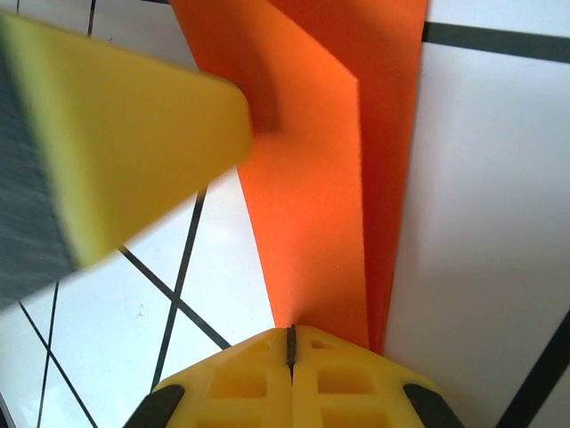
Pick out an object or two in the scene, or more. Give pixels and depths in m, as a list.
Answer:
- orange-red folded paper (329, 178): 0.083 m

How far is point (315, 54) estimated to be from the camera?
0.276 ft

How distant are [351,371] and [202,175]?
0.048 m

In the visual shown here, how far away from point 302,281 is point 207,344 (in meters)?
0.051

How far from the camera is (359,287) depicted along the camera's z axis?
8.2 centimetres

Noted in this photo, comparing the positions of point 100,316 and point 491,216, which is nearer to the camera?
point 491,216

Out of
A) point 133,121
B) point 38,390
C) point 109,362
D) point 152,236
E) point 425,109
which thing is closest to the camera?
point 133,121

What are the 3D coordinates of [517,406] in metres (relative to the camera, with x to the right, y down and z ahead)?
(0.045, 0.036, 0.067)

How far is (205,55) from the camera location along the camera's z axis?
4.23 inches

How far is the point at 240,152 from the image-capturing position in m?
0.072

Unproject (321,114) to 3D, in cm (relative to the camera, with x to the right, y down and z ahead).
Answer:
(0.9, -2.4, 8.3)

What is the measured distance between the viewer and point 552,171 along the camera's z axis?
0.202 ft

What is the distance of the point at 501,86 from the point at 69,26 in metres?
0.196

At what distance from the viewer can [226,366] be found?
0.232 feet

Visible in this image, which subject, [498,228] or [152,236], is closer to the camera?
[498,228]

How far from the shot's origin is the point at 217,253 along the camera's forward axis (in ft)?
0.379

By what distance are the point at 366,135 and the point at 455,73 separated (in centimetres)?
2.1

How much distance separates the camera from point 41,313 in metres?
0.218
